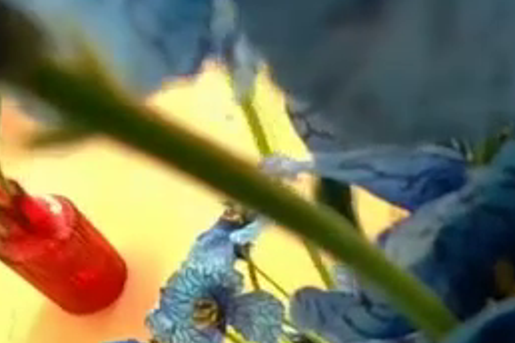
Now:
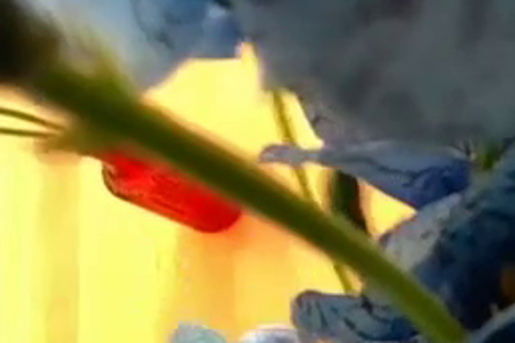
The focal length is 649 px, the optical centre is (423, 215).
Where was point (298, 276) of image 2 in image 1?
out of view
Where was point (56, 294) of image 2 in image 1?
out of view
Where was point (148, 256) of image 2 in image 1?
[2, 325]
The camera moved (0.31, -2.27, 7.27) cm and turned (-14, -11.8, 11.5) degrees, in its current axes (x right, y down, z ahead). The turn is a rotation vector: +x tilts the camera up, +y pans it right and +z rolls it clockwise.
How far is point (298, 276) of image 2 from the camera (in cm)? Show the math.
Same point in image 1: out of view, so can't triangulate
Depth ≈ 44.7 cm
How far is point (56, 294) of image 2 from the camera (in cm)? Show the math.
Same point in image 1: out of view, so can't triangulate
Depth ≈ 50.0 cm
